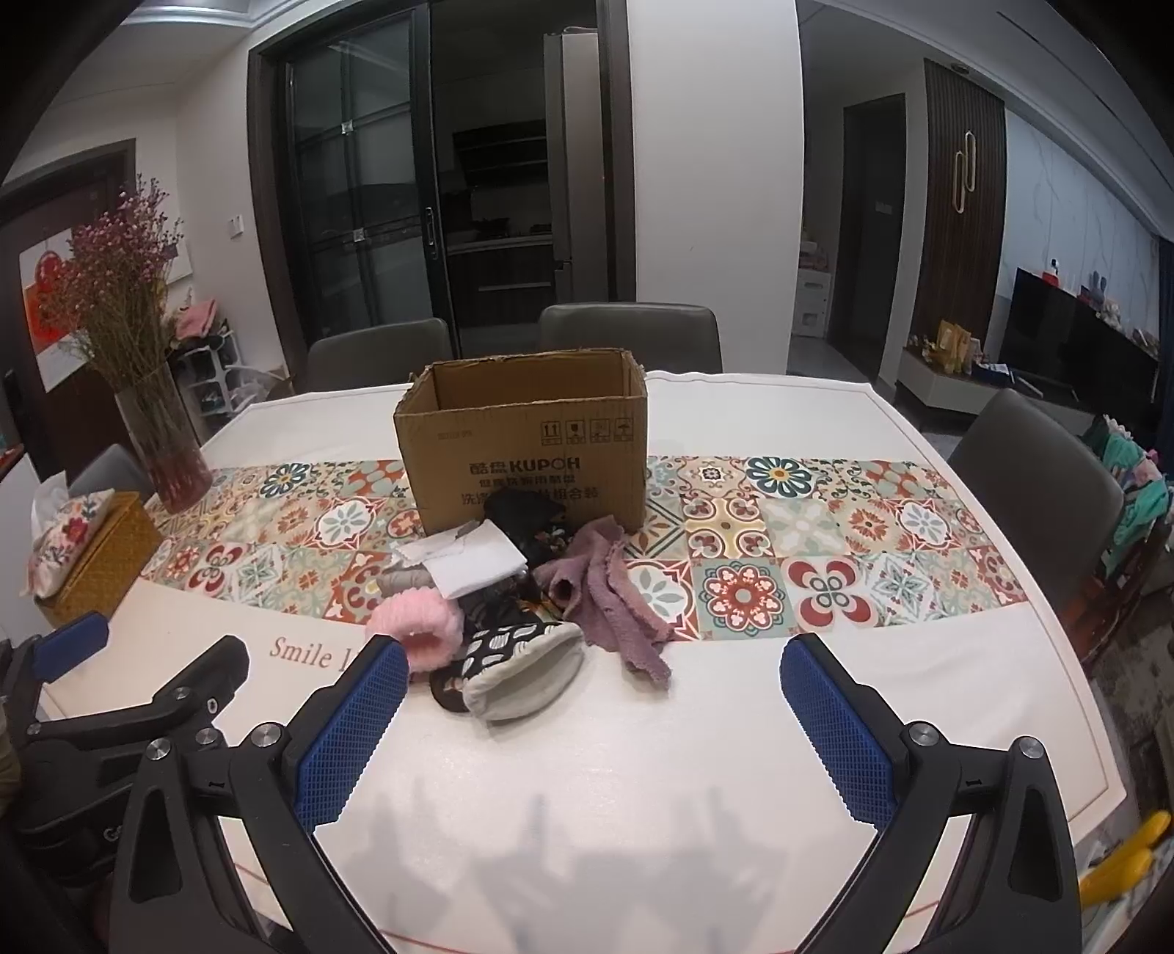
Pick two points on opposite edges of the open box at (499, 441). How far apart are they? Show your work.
True size ≈ 23.2 cm
Endpoints: (398, 443), (647, 439)
Apparent size = √((647 − 398)² + (443 − 439)²) = 249 px
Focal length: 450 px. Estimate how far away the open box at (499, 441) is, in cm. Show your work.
Distance from the camera = focal length × true size ÷ apparent size = 450 × 23.2 ÷ 249 = 41.9 cm
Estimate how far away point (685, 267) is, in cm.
141.6
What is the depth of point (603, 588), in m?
0.386
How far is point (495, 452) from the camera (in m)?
0.405
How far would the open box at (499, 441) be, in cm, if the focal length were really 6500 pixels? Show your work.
Distance from the camera = focal length × true size ÷ apparent size = 6500 × 23.2 ÷ 249 = 605.6 cm
